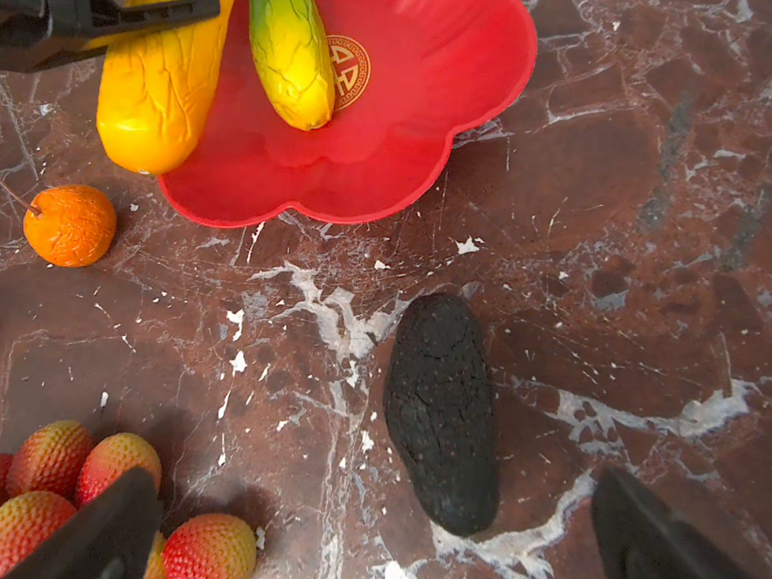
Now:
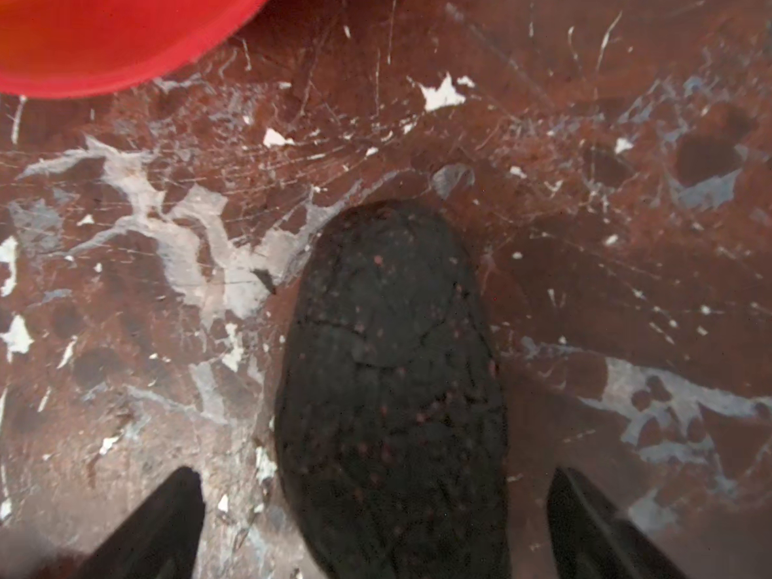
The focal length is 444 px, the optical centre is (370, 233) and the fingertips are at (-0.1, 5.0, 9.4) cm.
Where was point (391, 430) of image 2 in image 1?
[438, 382]
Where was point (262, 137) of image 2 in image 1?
[374, 264]
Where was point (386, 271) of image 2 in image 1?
[437, 319]
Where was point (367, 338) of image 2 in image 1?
[429, 345]
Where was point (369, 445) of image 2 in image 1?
[429, 386]
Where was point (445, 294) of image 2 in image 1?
[462, 330]
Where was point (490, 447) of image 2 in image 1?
[481, 398]
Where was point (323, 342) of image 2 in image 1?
[410, 347]
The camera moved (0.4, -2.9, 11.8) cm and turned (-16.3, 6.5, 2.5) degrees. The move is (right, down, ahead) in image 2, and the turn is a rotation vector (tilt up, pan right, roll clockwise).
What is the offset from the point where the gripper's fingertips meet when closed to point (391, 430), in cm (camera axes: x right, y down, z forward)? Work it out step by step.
Same point in image 1: (438, 382)
Lens distortion: small
Without the rotation = (438, 382) rotated by (16.3, -6.5, -2.5) degrees = (388, 248)
Parallax in y = 248 - 430 = -182 px
Pixels from centre = 248 - 233 = 15 px
Depth = (focal length × move down - pixels from centre × move ahead) / parallax = (444 × (-2.9) - 15 × 11.8) / (-182) = (-1287.6 - 177) / (-182) = -1464.6 / (-182) = 8.0 cm
Right of the camera ≈ 0.4 cm
Down from the camera ≈ 3.4 cm
Offset = (right, down, depth) - fingertips = (0.4, 3.4, 8.0) - (-0.1, 5.0, 9.4) = (0.5, -1.6, -1.4) cm
Is that point where the fingertips would close? no
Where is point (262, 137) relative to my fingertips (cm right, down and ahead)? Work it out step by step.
Same point in image 1: (374, 264)
Lens distortion: small
Without the rotation = (374, 264) rotated by (16.3, -6.5, -2.5) degrees = (321, 137)
Parallax in x = 321 - 262 = 59 px
Pixels from centre = 321 - 370 = -49 px
Depth = (focal length × move right - pixels from centre × move ahead) / parallax = (444 × 0.4 - (-49) × 11.8) / 59 = (177.6 - (-578.2)) / 59 = 755.8 / 59 = 12.8 cm
Right of the camera ≈ -3.1 cm
Down from the camera ≈ -2.6 cm
Offset = (right, down, depth) - fingertips = (-3.1, -2.6, 12.8) - (-0.1, 5.0, 9.4) = (-3.0, -7.6, 3.4) cm
Is that point where the fingertips would close? no
